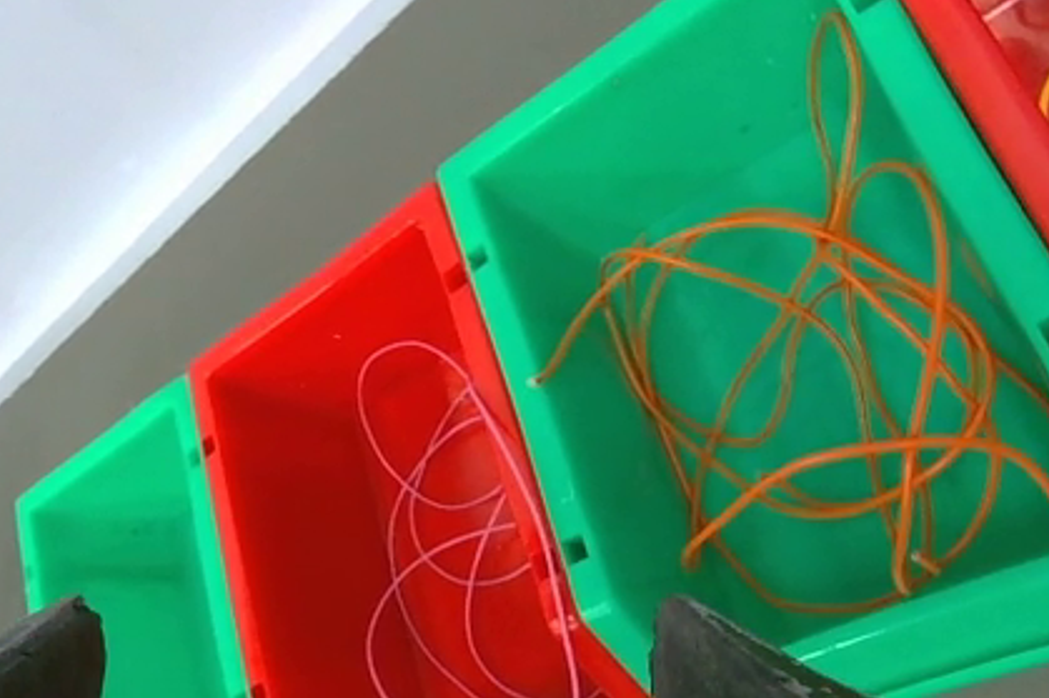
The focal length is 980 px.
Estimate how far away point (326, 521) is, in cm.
36.4
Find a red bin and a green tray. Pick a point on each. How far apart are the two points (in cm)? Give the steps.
Red bin: at (354, 376), depth ≈ 37.2 cm
Green tray: at (677, 128), depth ≈ 28.4 cm
Offset in the image plane ≈ 11.6 cm
Depth offset = 37.2 - 28.4 = 8.8 cm
Total distance = √(offset in the image plane² + depth offset²) = √(11.6² + 8.8²) = 14.6 cm
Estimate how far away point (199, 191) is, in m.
0.501
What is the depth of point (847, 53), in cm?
23.7
